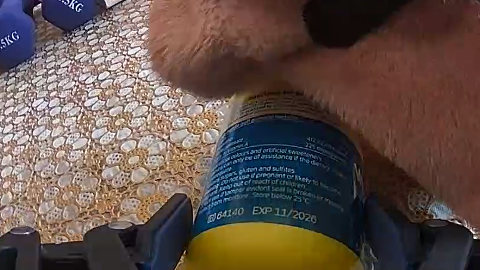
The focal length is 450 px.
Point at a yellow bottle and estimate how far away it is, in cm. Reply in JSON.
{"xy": [274, 249], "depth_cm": 12.0}
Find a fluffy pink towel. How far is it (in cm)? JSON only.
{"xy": [453, 90], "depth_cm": 13.3}
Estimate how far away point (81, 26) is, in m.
0.456
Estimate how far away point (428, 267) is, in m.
0.080
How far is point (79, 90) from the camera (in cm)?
35.0
